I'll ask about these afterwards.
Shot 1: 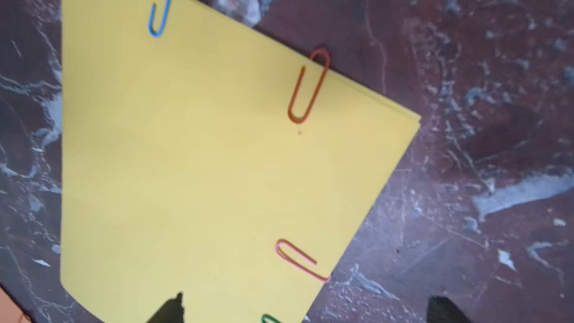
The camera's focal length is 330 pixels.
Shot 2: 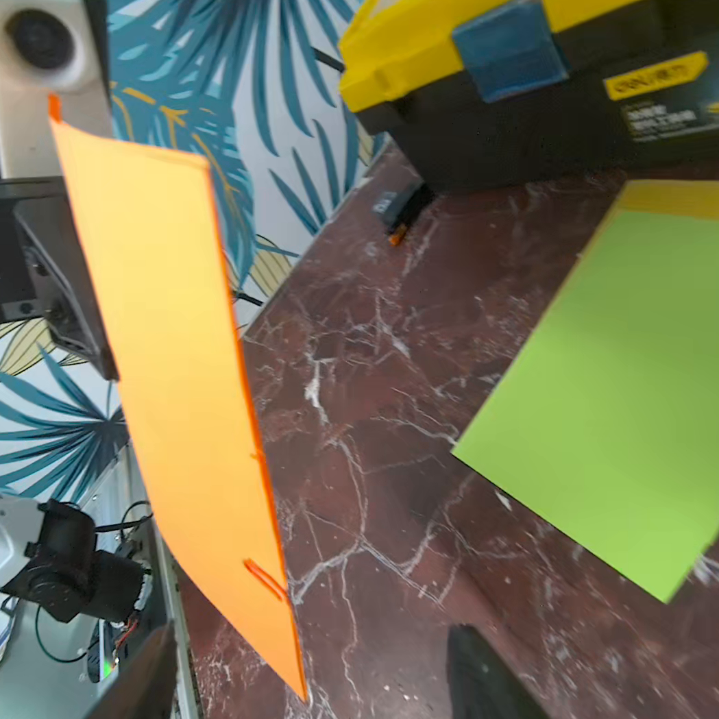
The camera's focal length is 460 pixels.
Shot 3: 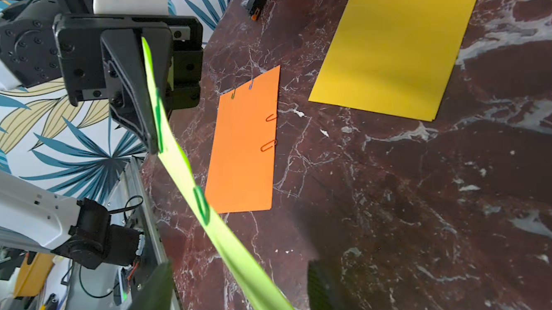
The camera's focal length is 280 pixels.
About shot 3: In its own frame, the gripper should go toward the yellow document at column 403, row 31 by 18 centimeters to the right and 3 centimeters up.
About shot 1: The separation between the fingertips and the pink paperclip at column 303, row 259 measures 6 centimeters.
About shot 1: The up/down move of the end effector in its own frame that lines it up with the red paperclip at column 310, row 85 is 5 centimeters up.
